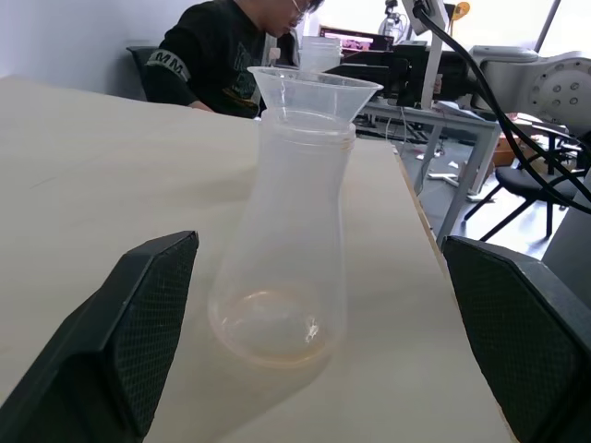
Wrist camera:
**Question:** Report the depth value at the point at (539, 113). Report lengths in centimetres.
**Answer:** 32.3 centimetres.

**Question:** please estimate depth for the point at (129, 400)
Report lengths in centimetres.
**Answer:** 6.2 centimetres.

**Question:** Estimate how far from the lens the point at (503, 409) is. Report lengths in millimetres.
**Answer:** 73 millimetres.

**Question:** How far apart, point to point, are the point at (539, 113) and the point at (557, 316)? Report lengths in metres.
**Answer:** 0.337 metres.

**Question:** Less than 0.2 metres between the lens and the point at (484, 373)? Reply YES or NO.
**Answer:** YES.

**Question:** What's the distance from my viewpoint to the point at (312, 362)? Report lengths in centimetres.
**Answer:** 19.8 centimetres.

